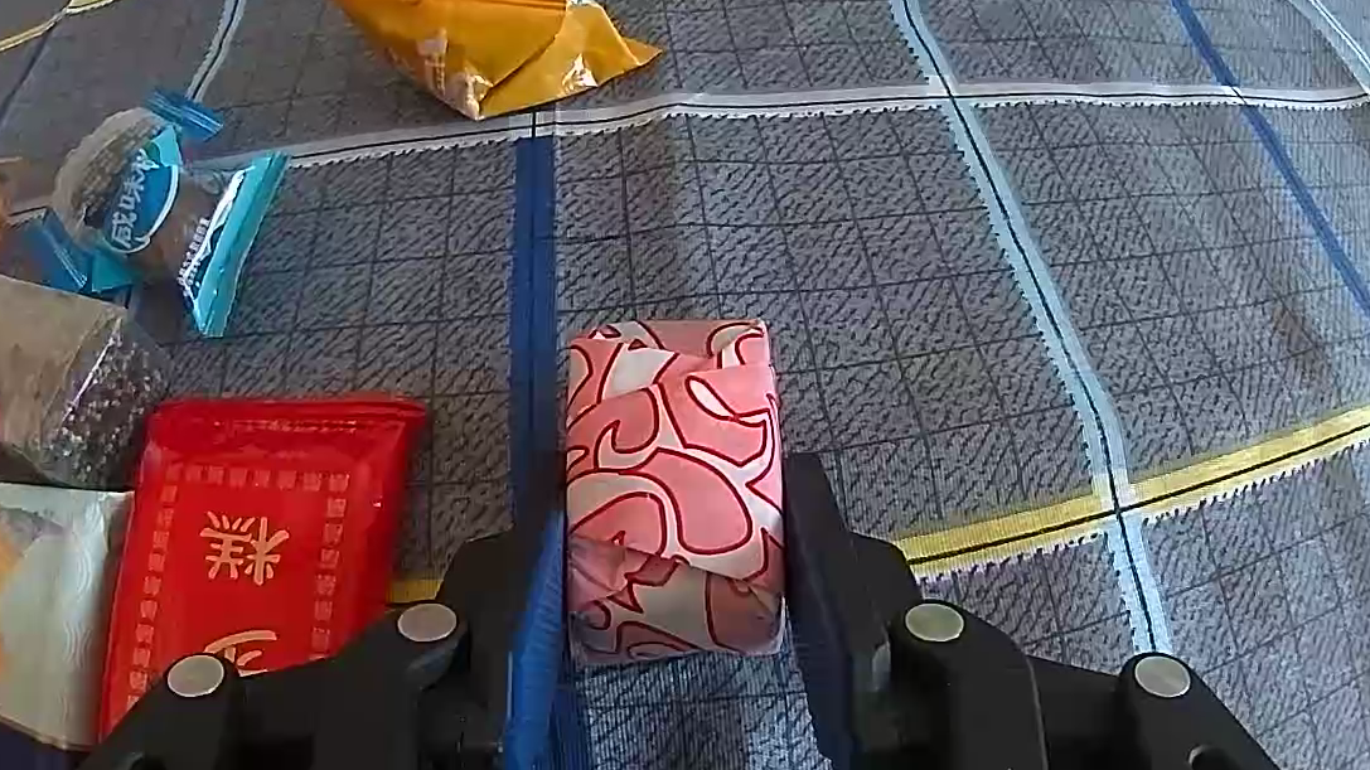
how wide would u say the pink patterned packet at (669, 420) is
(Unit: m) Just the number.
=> 0.030
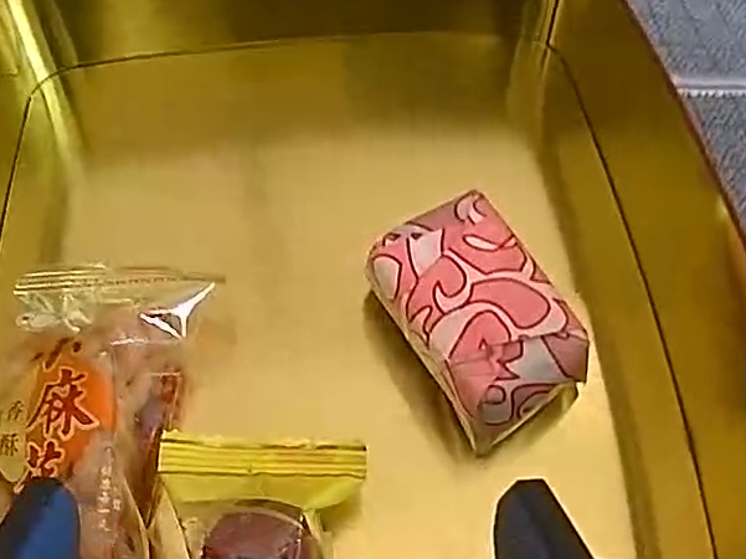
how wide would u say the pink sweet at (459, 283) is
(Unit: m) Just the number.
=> 0.033
